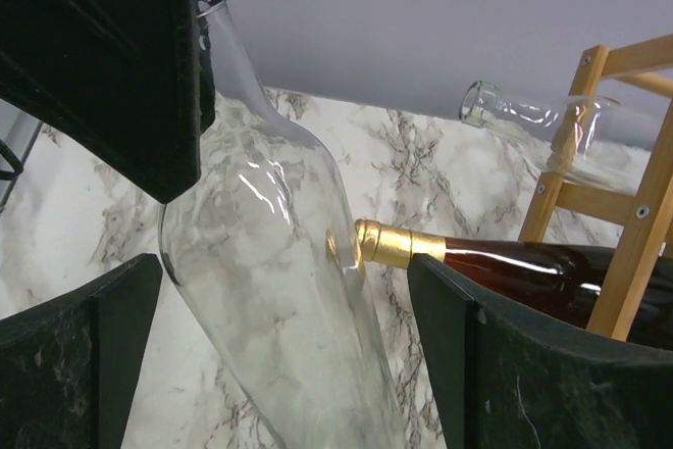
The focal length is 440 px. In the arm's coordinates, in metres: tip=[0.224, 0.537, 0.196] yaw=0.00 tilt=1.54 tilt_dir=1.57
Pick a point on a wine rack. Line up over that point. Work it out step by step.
Wine rack: at (667, 163)
Spot straight below the gripper: (227, 401)
Error right in the picture ≈ 0.205 m
Error up in the picture ≈ 0.086 m
Picture right, in the arm's axes = (cos(yaw), sin(yaw)) = (cos(0.00), sin(0.00)) = (1.000, 0.000)
Picture up, in the arm's axes = (-sin(yaw), cos(yaw)) = (0.000, 1.000)
Move = error right × picture right + error up × picture up = 0.205 × (1.000, 0.000) + 0.086 × (0.000, 1.000) = (0.205, 0.086) m
Target = tip + move = (0.224, 0.537) + (0.205, 0.086) = (0.429, 0.623) m
Distance to move = √(0.205² + 0.086²) = 0.222 m
Lined up already (within 0.02 m)? 0.222 ≥ 0.02, so no
